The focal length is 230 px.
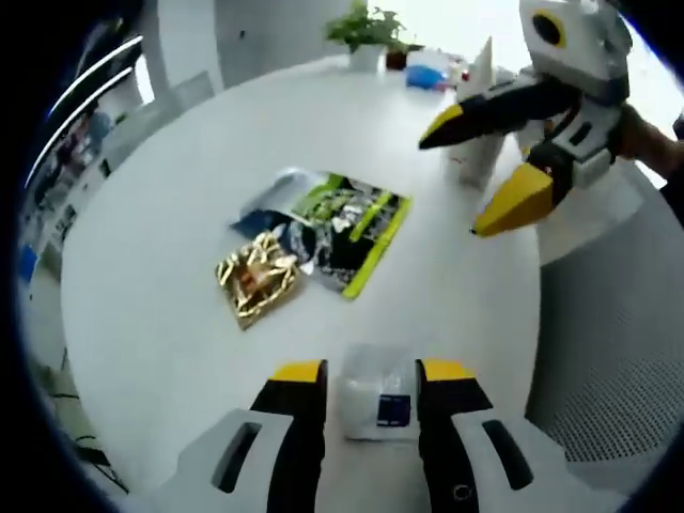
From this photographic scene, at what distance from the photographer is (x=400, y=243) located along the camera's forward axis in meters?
0.197

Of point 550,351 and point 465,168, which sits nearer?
point 550,351

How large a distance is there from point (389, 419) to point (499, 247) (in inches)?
7.24

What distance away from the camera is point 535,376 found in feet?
0.427

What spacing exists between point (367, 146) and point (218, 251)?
231mm

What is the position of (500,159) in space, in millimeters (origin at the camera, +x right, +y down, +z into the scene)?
(227, -172, 300)

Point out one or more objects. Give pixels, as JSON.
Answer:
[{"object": "white bench", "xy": [161, 278]}]

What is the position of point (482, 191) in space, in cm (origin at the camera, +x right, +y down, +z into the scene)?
(14.6, -8.8, 24.4)

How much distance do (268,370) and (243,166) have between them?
26.7 centimetres

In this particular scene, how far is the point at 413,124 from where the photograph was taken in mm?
343

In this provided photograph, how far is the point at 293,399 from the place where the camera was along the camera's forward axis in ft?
0.235

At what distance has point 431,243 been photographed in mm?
198

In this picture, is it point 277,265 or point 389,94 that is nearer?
point 277,265

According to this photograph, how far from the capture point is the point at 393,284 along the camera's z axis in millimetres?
174

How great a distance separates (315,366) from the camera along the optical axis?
0.099 meters

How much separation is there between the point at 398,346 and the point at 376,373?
0.024 metres

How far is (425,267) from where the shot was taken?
0.184 metres

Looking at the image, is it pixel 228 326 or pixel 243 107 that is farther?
pixel 243 107
